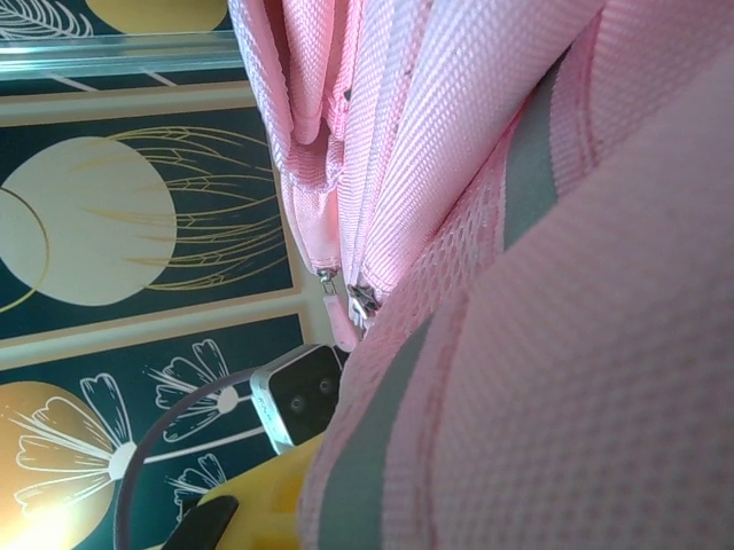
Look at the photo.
**Along the viewing direction, how far away is the point at (53, 362)? Use millimeters. A rough figure will do.**
655 mm

**Estimate the distance from the camera to the point at (312, 350). Use millimeters. A rough figure will do.**
235 mm

**What's the distance from my viewpoint to the point at (232, 533)? Use millimeters. A rough figure will do.**
55 mm

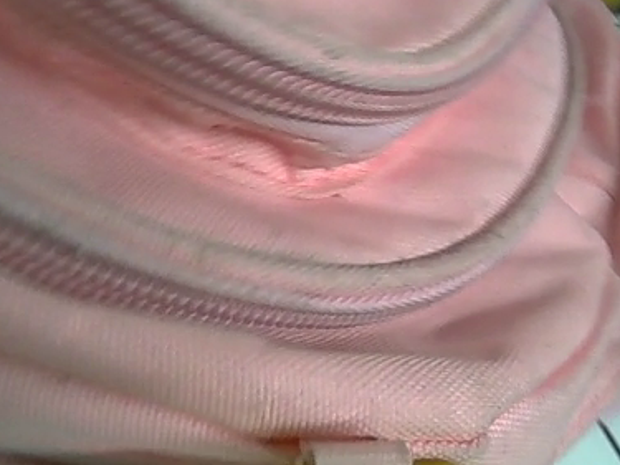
**Along the viewing direction, how far away is the point at (348, 412)? Use millimeters. A rough figure will do.**
82 mm

**Estimate the distance from the camera to the point at (422, 427). Use millimeters. A rough figure will do.**
85 mm

**What's the distance from my viewpoint to the point at (605, 464)? Use millimeters. A rough figure will do.**
244 mm

